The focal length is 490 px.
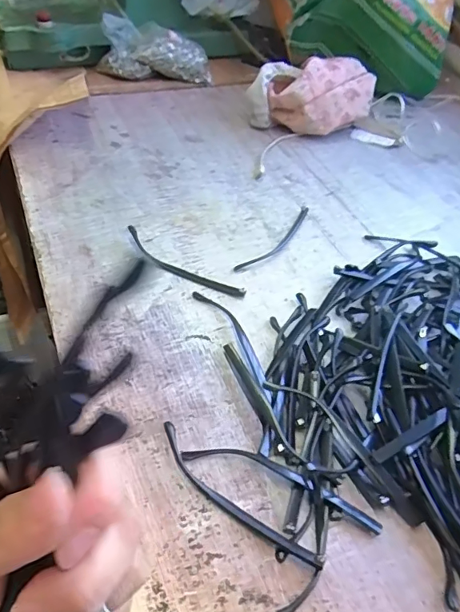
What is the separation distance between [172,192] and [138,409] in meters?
0.291

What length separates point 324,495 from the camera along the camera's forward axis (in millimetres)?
342

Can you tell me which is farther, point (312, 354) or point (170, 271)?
point (170, 271)

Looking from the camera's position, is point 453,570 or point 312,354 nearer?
point 453,570

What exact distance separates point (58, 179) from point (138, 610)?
0.460 metres

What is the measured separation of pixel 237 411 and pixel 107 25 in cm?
63.1

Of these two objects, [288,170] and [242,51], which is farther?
[242,51]

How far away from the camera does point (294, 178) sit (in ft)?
2.072

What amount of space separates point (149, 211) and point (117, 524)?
433 mm

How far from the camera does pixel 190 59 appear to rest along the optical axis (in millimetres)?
774

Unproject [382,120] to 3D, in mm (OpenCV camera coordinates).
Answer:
(224, -279, 762)

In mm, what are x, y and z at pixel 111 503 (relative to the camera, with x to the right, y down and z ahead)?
(-37, 60, 148)

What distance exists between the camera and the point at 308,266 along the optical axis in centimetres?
51.5

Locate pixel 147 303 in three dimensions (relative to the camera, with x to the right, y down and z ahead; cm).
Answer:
(-7.8, -0.2, 44.7)

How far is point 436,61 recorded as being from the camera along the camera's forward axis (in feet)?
2.516

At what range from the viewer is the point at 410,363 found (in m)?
0.390

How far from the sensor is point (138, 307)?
442 mm

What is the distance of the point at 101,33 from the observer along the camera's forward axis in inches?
28.71

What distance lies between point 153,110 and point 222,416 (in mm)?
516

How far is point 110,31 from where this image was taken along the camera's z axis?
2.389 ft

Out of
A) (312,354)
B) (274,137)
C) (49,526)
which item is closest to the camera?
(49,526)

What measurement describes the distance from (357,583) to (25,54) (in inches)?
31.28

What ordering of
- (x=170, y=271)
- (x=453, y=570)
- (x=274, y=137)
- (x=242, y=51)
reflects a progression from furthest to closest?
(x=242, y=51) > (x=274, y=137) > (x=170, y=271) > (x=453, y=570)
